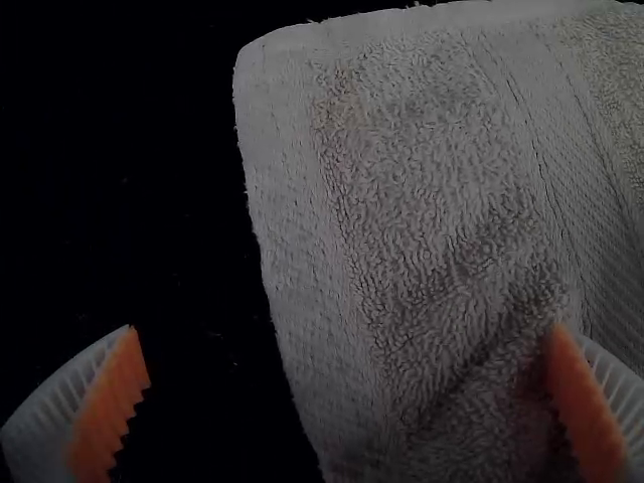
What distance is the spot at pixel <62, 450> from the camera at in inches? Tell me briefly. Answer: Looks like 3.4 in.
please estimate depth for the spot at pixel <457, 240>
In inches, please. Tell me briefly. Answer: It's about 4.8 in away.
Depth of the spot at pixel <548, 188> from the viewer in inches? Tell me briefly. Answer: About 5.0 in.
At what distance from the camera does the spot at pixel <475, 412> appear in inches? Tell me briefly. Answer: 4.7 in or so.
